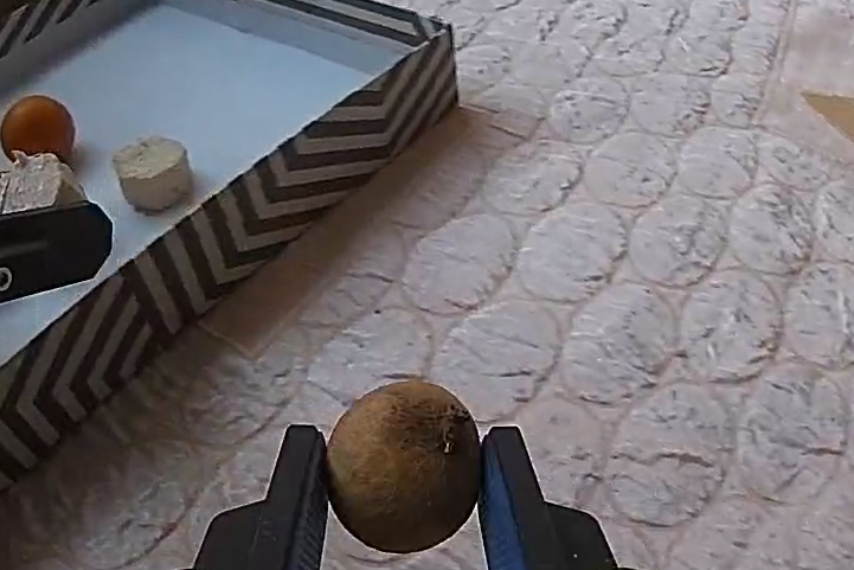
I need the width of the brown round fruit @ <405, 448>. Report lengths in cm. Roughly 2.3 centimeters.
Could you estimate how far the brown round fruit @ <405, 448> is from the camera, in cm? The depth is 10.6 centimeters.
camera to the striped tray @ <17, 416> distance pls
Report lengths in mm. Somewhere near 178 millimeters.
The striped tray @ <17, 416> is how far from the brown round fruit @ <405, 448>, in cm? roughly 12.7 centimeters
